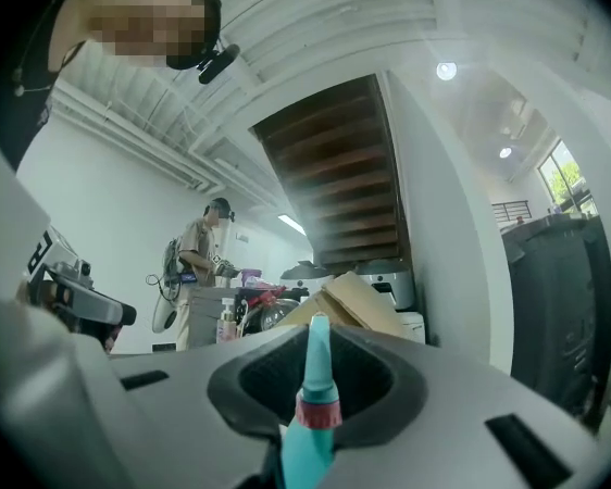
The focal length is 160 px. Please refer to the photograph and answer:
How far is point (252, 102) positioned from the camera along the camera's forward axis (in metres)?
1.129

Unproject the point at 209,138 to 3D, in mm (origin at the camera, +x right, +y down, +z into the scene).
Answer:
(-1036, -1113, 1455)

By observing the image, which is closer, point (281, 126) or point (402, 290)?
point (402, 290)

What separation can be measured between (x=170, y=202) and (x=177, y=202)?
10.6cm

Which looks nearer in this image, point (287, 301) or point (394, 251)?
point (287, 301)

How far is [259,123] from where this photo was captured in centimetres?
151.1

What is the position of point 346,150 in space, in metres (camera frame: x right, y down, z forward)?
(0.404, -0.972, 1.521)

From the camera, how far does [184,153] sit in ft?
5.494

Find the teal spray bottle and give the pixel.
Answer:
(304, 426)

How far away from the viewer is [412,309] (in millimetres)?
1107

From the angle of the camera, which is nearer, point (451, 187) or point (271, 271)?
point (451, 187)

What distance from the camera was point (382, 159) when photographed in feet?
4.602

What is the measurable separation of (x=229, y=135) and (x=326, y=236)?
1.703 meters

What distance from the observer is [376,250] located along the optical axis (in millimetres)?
2145

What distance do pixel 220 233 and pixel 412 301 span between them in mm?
2671

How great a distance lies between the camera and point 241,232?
2851 millimetres

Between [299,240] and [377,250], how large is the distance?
237.9 centimetres

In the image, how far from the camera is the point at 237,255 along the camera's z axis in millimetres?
2705
